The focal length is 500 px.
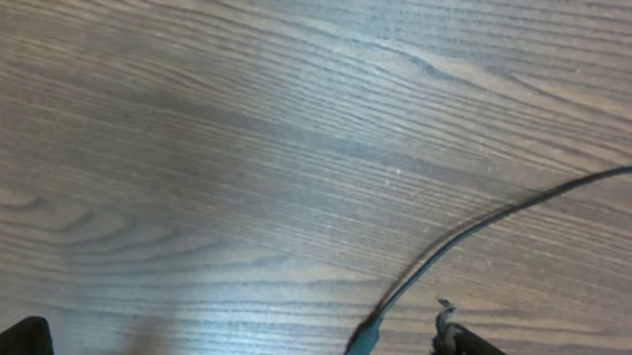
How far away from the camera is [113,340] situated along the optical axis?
0.36m

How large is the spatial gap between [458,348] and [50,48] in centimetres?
32.7

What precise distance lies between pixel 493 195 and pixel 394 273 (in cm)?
9.0

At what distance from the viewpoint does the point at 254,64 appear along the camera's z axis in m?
0.34

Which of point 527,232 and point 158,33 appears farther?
point 527,232

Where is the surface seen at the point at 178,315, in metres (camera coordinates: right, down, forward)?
(-0.103, 0.103, 0.366)

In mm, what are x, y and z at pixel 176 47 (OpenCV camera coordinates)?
(-94, -88, 328)

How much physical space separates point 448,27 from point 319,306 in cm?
21.8

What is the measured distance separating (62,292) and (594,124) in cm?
40.0

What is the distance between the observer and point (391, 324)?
39.0cm

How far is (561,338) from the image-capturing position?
410 mm

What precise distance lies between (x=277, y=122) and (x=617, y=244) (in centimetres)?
26.6

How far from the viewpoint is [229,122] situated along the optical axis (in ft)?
1.12

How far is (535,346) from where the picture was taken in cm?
40.8

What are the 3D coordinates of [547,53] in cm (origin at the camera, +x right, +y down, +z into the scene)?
(15.6, -8.5, 36.3)

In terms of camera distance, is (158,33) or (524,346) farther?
(524,346)

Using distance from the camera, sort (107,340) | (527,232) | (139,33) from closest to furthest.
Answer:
(139,33) → (107,340) → (527,232)

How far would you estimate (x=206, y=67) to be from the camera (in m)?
0.33

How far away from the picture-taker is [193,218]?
1.158 feet

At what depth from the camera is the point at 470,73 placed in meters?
0.36

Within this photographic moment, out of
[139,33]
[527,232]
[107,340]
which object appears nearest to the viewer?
[139,33]

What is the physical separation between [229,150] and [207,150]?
15 millimetres

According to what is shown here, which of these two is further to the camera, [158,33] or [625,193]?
[625,193]
